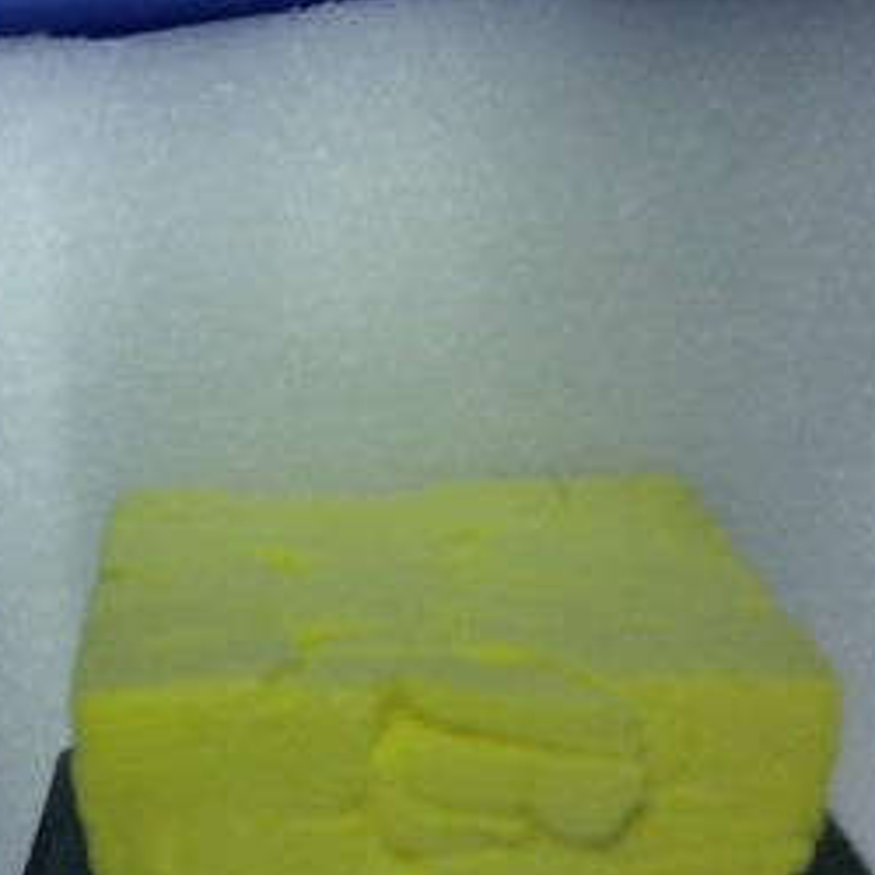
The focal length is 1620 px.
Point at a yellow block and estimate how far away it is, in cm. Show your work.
Location: (449, 771)
Opposite edges: (78, 782), (824, 782)
Apparent size = 824 - 78 = 746 px
Physical size: about 5.6 cm
Depth = focal length * physical size / apparent size = 1620 * 5.6 / 746 = 12.2 cm
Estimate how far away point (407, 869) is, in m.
0.122
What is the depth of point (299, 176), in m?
0.177
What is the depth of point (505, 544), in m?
0.154
